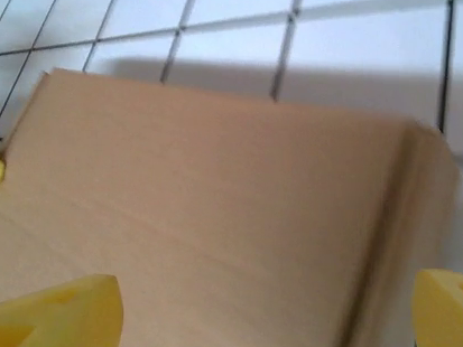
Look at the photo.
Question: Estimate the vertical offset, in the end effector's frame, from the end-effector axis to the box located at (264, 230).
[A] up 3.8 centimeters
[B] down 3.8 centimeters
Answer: B

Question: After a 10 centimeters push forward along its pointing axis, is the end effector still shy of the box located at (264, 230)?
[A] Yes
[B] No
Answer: B

